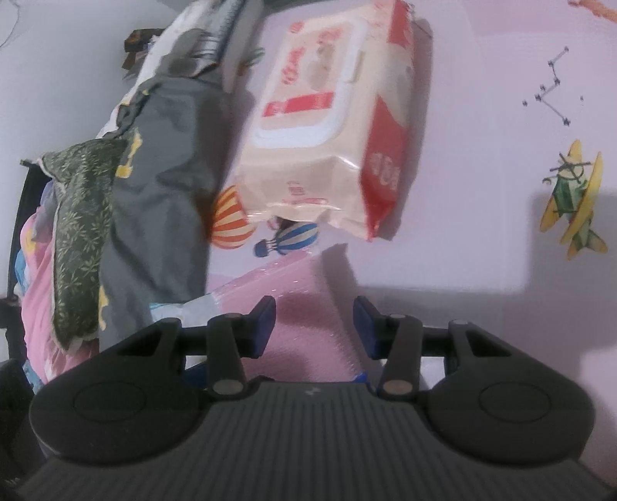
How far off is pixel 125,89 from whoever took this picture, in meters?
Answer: Pixel 125,89 has a depth from the camera of 1.89 m.
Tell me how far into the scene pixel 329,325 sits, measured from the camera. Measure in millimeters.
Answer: The camera sees pixel 329,325 at a depth of 146 mm.
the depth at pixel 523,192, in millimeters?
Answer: The z-distance from the camera to pixel 523,192 is 122 mm.
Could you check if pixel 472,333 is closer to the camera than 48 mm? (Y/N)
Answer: N.
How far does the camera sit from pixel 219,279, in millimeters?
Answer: Pixel 219,279 appears at a camera distance of 227 mm.
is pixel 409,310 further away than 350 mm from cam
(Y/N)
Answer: N.
